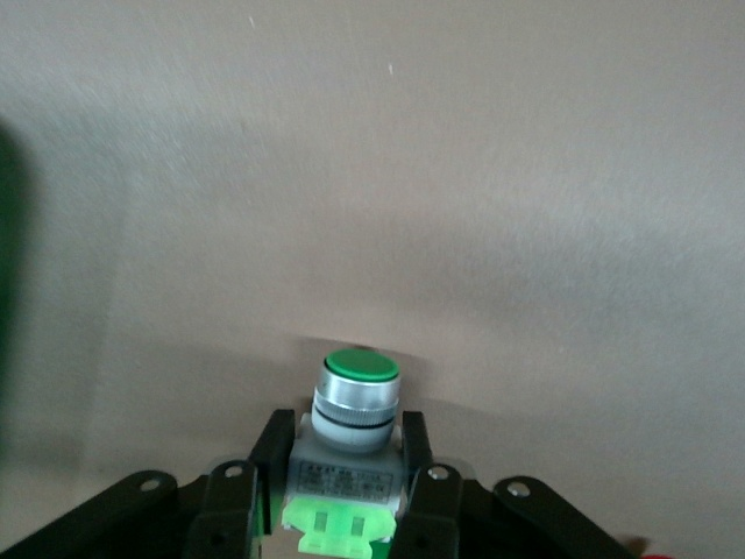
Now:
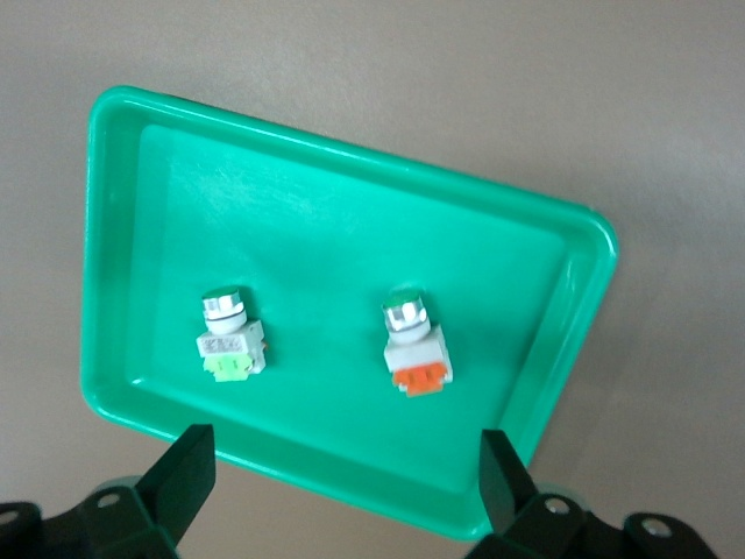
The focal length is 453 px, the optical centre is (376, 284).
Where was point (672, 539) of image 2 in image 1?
on the gripper
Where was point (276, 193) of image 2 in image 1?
out of view
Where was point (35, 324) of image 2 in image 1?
out of view
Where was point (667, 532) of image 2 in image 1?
on the gripper
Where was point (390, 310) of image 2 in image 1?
out of view
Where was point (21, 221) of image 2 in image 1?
out of view
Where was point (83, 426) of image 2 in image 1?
out of view
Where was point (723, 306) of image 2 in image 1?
[225, 282]
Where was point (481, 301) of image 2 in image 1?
out of view
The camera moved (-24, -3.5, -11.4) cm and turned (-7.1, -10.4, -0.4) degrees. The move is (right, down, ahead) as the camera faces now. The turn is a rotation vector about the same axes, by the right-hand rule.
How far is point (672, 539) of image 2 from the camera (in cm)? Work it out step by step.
Match in image 1: it moves with the camera, so can't triangulate
Depth ≈ 9.1 cm
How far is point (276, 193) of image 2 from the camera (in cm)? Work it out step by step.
Match in image 1: out of view, so can't triangulate
Depth ≈ 30.3 cm
